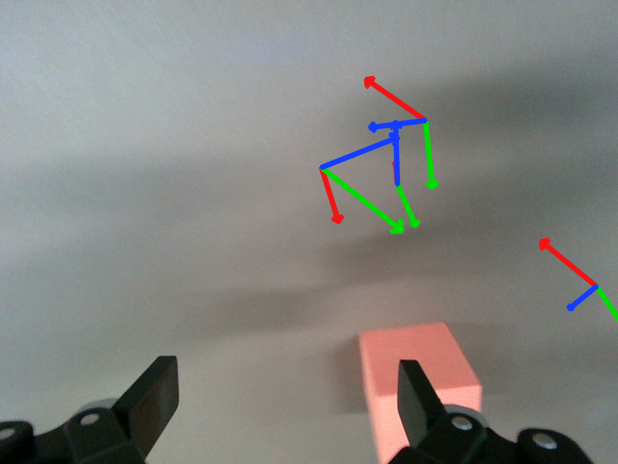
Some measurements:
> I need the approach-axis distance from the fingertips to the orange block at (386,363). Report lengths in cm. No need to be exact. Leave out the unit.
6
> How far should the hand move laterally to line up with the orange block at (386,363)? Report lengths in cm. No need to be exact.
right 5
